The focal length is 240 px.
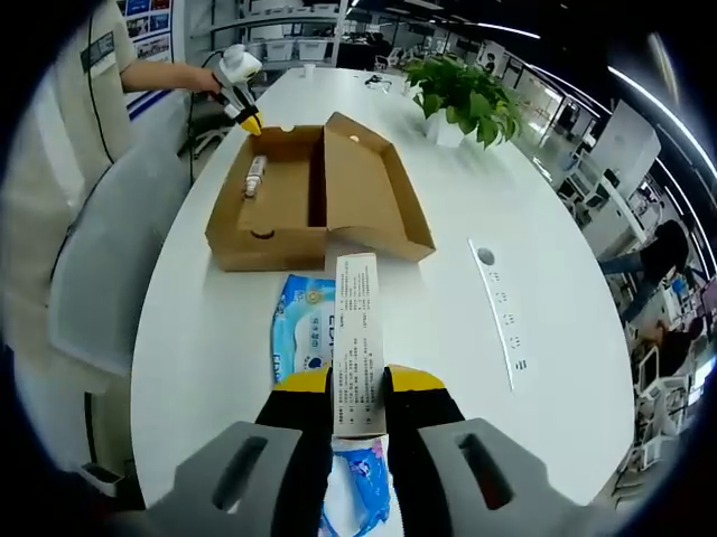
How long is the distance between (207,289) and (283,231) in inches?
6.15

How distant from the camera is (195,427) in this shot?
183 millimetres

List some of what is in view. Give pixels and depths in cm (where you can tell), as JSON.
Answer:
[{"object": "slim white carton", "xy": [359, 341], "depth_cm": 12.3}, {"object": "box", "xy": [314, 196]}, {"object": "table", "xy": [471, 336], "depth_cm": 31.0}, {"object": "blue soft pack", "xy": [305, 330], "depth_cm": 24.7}]

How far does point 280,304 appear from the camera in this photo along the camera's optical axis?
261 mm

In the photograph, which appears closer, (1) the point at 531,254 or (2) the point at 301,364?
(2) the point at 301,364

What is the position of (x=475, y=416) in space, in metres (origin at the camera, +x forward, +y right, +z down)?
(0.242, 0.157, 0.207)

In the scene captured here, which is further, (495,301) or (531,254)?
(531,254)

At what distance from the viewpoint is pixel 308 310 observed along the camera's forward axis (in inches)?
10.28

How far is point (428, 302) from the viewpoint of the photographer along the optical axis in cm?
33.2

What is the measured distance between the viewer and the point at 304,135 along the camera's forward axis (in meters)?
0.425

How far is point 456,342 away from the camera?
11.89 inches

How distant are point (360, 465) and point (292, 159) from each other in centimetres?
54.3

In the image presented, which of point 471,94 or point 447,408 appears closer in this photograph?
point 447,408

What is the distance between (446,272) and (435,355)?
140 mm

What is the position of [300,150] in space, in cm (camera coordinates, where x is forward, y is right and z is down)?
(45.4, -12.6, -24.5)

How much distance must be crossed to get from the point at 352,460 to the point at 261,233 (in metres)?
0.261

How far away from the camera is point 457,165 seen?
0.586 meters

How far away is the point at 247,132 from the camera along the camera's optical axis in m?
0.545
